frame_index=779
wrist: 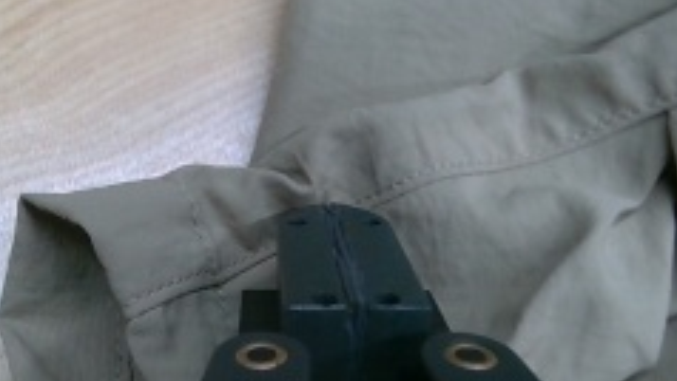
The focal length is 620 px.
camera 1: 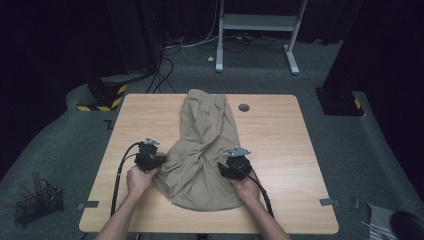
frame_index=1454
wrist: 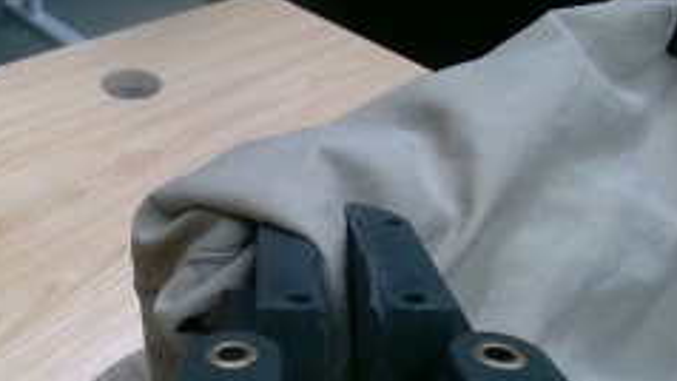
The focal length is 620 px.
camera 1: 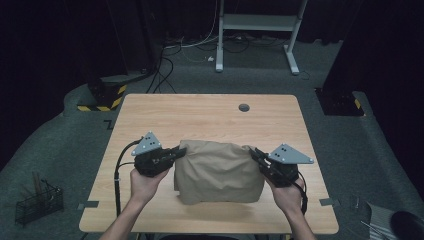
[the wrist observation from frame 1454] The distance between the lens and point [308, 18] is sixty-seven centimetres.
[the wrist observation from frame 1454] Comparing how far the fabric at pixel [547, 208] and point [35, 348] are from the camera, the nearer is the fabric at pixel [547, 208].
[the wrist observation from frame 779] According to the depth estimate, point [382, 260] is nine centimetres from the camera.
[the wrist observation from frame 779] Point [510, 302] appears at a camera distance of ten centimetres.
